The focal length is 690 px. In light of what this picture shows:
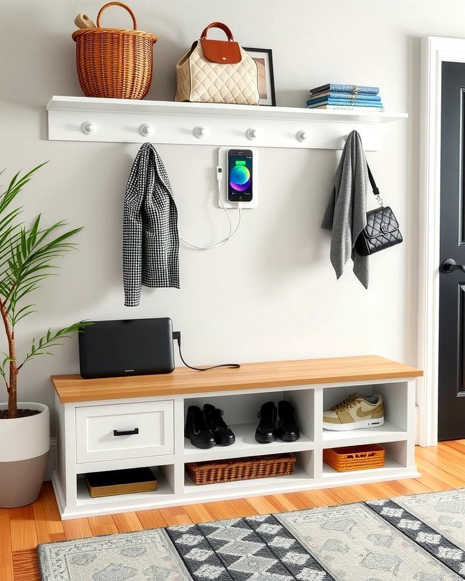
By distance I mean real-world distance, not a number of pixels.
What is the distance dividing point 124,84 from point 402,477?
6.70 ft

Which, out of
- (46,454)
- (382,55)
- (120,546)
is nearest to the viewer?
(120,546)

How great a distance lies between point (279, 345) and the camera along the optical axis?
128 inches

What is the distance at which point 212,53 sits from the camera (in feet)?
9.23

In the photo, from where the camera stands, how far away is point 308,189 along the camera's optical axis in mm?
3244

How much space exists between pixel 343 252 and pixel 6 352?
1.53 meters

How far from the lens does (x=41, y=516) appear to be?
2.62 metres

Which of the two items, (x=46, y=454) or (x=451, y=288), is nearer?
(x=46, y=454)

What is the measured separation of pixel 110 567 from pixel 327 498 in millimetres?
980

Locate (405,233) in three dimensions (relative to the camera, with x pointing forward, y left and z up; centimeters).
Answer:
(343, -86, 28)

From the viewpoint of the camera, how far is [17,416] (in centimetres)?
271

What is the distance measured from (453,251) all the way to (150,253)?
1.58 m

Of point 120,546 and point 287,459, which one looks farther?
point 287,459

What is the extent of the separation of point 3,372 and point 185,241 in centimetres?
94

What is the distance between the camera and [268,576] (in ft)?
7.01

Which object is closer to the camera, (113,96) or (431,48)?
(113,96)

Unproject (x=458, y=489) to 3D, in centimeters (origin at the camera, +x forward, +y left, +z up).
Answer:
(286, -94, -82)

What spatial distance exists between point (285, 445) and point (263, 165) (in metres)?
1.26

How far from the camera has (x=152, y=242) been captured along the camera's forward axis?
284cm

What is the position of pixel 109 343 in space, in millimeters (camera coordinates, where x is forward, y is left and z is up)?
(2863, 512, -222)

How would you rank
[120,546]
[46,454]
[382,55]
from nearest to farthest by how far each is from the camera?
[120,546], [46,454], [382,55]

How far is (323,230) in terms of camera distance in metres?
3.28

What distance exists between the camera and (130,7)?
9.59 feet
